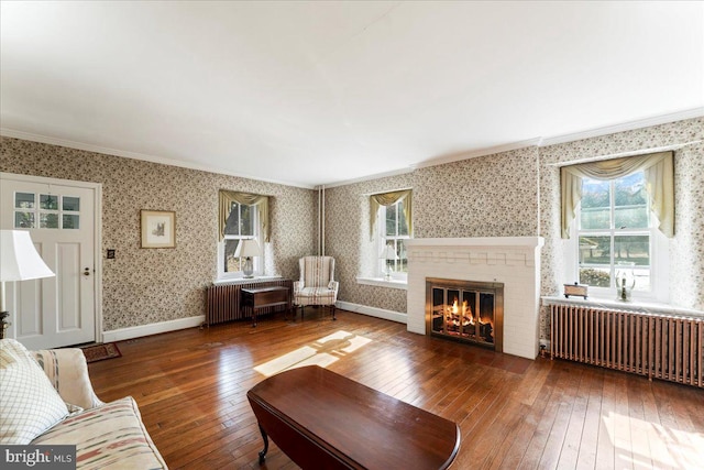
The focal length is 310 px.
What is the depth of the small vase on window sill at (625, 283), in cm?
328.9
